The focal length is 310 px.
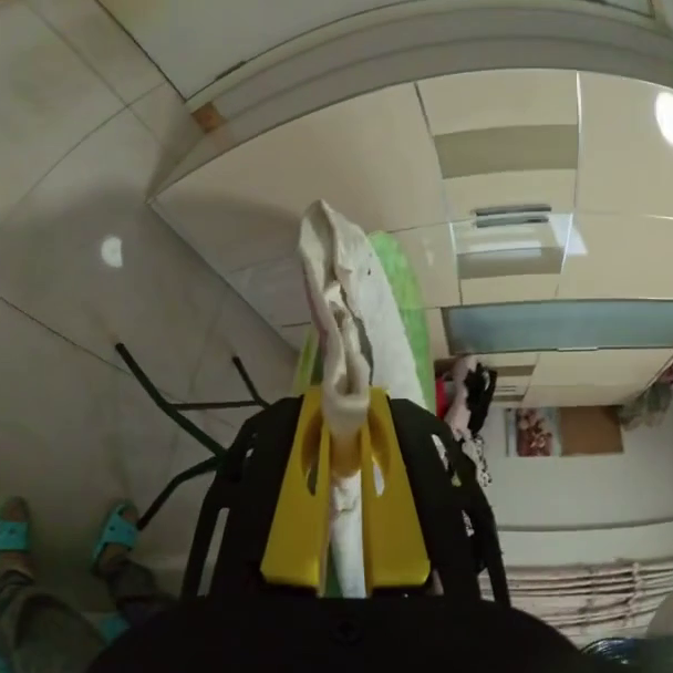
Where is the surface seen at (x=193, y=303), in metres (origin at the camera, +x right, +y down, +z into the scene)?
(-0.608, -0.155, 1.258)

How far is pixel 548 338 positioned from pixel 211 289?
69.51 inches

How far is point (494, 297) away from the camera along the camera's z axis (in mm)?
1333

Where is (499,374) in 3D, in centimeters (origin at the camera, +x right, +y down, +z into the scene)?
(112.8, 23.0, 197.5)

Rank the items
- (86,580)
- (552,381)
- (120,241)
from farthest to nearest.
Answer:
(552,381)
(120,241)
(86,580)

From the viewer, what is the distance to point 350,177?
3.049 ft

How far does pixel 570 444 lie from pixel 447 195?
2.751 meters

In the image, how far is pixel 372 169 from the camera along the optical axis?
35.33 inches

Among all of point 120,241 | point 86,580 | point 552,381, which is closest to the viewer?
point 86,580

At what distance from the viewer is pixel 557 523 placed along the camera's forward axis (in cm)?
204.3

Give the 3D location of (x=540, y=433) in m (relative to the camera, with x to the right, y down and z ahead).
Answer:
(1.987, 0.856, 2.533)

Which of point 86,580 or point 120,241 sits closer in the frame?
point 86,580

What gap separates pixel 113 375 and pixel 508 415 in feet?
10.303

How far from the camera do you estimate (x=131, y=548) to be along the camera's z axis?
2.410ft

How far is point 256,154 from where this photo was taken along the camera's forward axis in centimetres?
86.9

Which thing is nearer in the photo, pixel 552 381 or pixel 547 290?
pixel 547 290

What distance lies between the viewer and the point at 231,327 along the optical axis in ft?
4.847

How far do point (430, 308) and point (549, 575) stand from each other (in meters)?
2.366

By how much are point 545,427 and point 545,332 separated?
1631 millimetres

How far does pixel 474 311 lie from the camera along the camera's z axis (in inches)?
56.97

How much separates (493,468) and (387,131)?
287.3 centimetres

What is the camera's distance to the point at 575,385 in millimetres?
1964

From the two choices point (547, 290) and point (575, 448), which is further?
point (575, 448)
